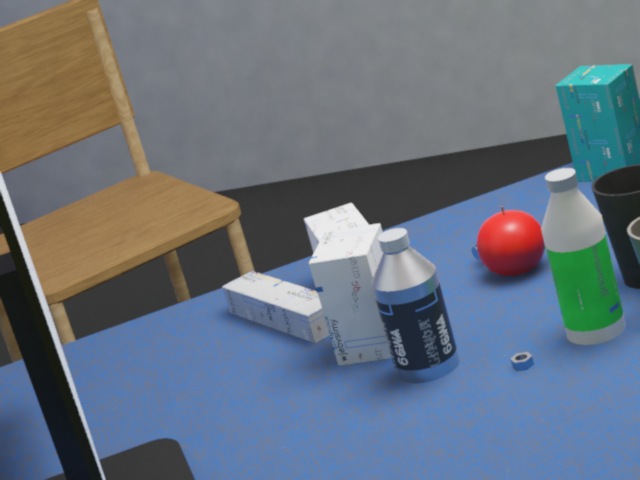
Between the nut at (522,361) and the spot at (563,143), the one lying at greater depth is the spot at (563,143).
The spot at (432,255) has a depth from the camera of 2.14 m.
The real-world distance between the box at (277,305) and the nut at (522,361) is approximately 0.34 m.
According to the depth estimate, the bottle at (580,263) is 1.78 m from the camera.
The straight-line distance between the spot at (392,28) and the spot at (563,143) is 0.53 m.
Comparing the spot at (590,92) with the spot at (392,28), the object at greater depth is the spot at (392,28).
